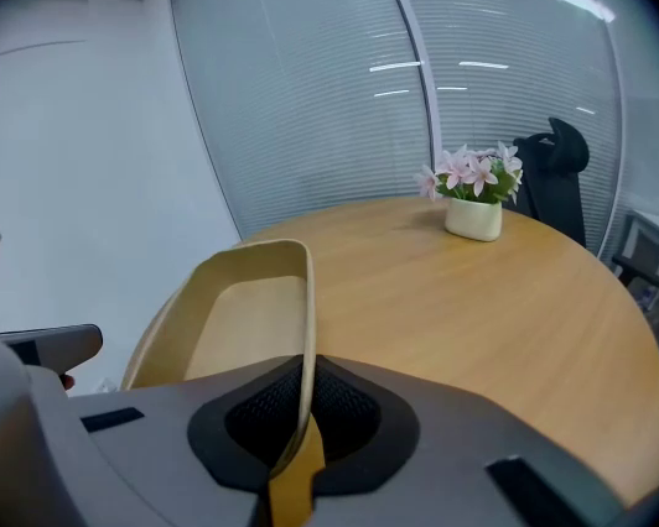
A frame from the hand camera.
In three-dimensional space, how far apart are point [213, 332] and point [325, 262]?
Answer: 24.9 centimetres
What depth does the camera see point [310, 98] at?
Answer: 59.8 centimetres
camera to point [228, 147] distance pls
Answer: 77.3 centimetres
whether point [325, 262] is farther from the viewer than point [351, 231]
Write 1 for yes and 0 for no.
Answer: 0
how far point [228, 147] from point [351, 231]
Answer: 80.6 centimetres
